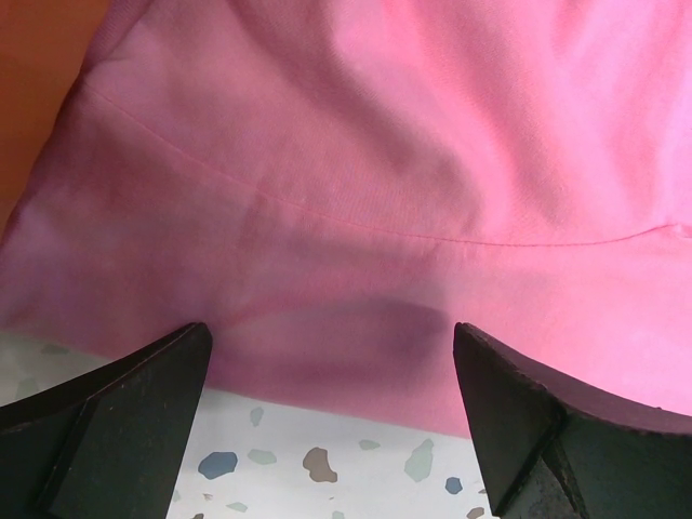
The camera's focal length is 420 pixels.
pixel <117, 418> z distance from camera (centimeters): 9.0
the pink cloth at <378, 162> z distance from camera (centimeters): 14.5
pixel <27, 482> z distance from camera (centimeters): 6.5
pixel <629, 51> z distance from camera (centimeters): 14.7
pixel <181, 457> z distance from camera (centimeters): 12.4
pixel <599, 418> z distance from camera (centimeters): 6.7
